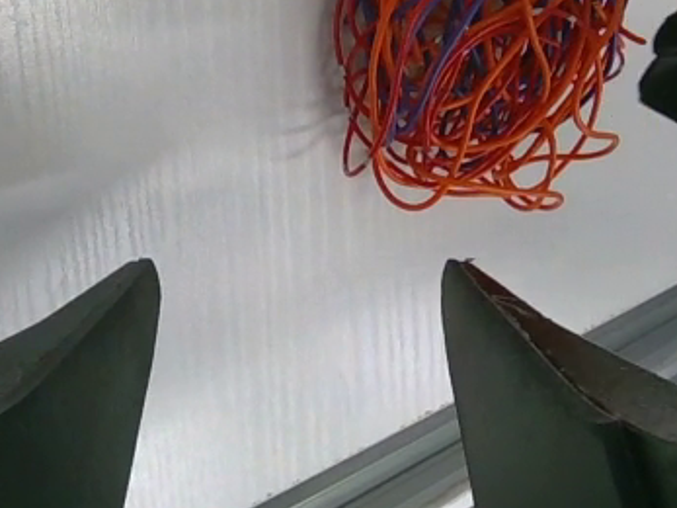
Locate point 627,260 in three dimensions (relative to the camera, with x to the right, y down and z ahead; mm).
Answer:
(118, 3, 315)

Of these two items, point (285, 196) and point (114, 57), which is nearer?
point (114, 57)

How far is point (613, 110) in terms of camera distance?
10.95 inches

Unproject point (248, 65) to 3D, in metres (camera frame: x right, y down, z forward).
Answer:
(-0.023, -0.045, 0.178)

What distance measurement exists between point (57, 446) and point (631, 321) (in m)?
0.293

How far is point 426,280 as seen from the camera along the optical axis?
24.1 cm

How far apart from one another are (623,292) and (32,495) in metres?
0.284

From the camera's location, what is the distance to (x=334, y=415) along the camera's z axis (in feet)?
0.770

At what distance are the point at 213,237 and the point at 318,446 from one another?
8.3 centimetres

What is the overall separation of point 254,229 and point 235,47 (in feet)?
0.155

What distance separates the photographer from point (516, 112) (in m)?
0.200

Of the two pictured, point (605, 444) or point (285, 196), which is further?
point (285, 196)

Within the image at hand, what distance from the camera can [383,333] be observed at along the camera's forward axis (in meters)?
0.237

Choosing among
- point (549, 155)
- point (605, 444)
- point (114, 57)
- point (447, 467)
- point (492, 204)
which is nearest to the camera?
point (605, 444)

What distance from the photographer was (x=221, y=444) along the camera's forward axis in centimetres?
21.0

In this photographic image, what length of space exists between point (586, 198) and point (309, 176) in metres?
0.130

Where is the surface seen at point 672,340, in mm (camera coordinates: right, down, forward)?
(155, 41, 362)

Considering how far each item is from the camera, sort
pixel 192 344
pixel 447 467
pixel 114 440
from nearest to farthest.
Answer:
1. pixel 114 440
2. pixel 192 344
3. pixel 447 467

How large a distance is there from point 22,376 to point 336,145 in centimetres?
12.9

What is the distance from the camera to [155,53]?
0.534 feet

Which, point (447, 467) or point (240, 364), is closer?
point (240, 364)

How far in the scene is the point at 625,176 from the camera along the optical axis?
11.63 inches

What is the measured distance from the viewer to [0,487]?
0.073m
